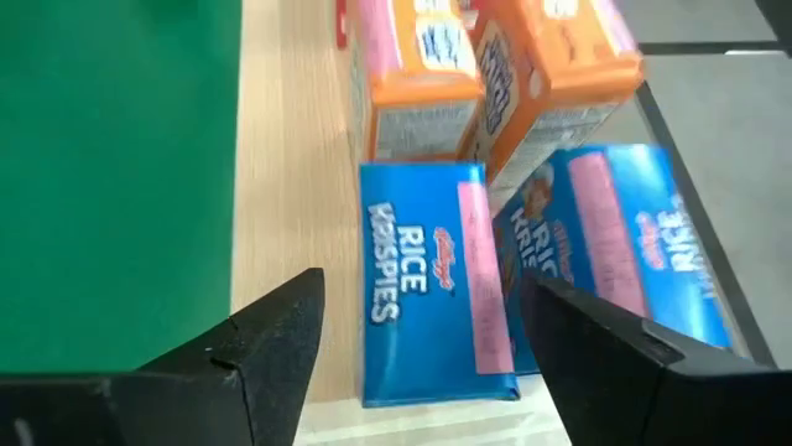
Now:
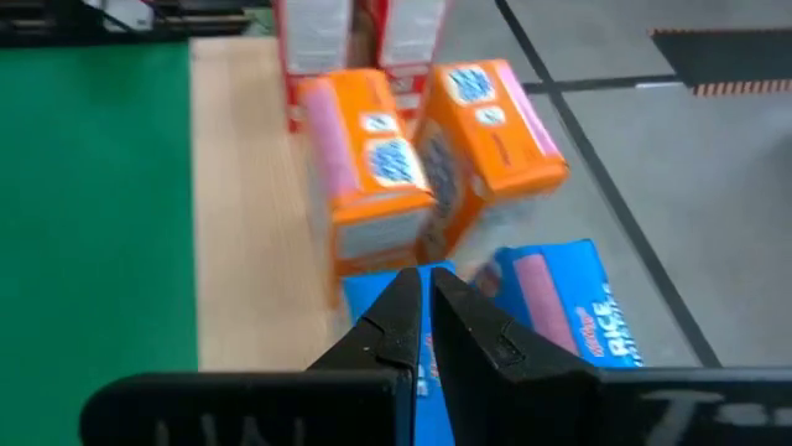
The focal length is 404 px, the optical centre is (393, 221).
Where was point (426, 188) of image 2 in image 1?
[477, 79]
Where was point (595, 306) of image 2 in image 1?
[661, 217]
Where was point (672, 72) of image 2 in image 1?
[774, 39]
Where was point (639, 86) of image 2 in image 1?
[730, 52]
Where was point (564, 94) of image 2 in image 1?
hidden
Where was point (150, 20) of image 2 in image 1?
out of view
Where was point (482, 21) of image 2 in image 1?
out of view
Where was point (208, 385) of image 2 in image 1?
on the gripper
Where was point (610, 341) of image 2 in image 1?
[674, 255]
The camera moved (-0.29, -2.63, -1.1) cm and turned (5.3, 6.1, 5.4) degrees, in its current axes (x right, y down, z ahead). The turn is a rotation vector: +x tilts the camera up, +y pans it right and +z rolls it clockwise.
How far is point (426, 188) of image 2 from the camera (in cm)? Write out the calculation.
Same point in image 1: (477, 79)
Lens distortion: small
Corrected for the turn = (477, 79) rotated by (-5.3, -6.1, -5.4) degrees = (420, 117)
Shift in y = 117 - 188 = -71 px
Pixels from centre = 117 - 221 = -104 px
Depth = (focal length * move down - pixels from centre * move ahead) / shift = (404 * (-2.63) - (-104) * (-1.1)) / (-71) = (-1062.52 - 114.4) / (-71) = -1176.92 / (-71) = 16.6 cm
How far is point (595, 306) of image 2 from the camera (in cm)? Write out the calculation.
Same point in image 1: (661, 217)
Lens distortion: small
Corrected for the turn = (661, 217) rotated by (-5.3, -6.1, -5.4) degrees = (603, 232)
Shift in y = 232 - 306 = -74 px
Pixels from centre = 232 - 221 = 11 px
Depth = (focal length * move down - pixels from centre * move ahead) / shift = (404 * (-2.63) - 11 * (-1.1)) / (-74) = (-1062.52 - (-12.1)) / (-74) = -1050.42 / (-74) = 14.2 cm
